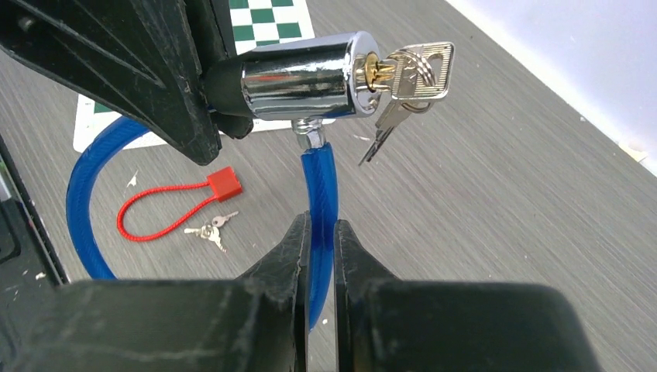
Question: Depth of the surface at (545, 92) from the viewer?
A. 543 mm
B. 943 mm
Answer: A

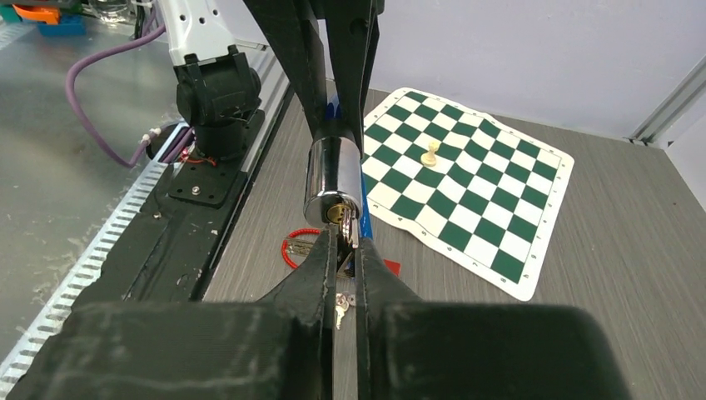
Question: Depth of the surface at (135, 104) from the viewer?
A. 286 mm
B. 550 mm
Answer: B

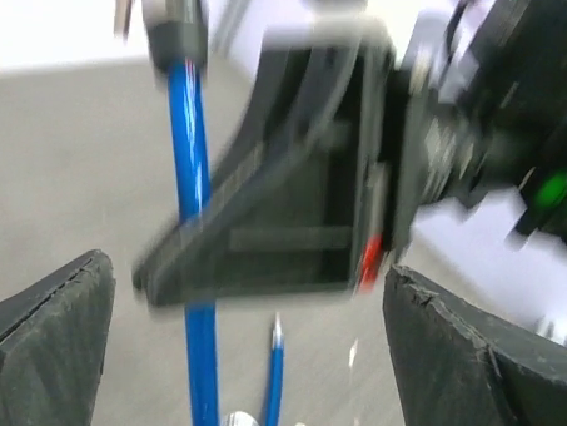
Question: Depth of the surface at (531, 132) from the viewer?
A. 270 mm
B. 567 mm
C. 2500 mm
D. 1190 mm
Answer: A

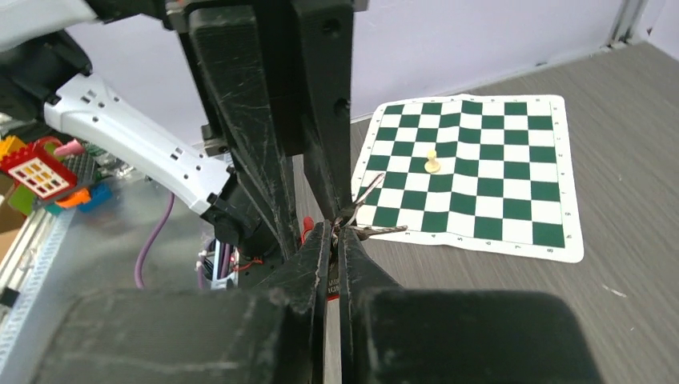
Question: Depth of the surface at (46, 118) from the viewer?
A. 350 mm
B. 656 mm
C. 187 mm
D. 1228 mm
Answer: A

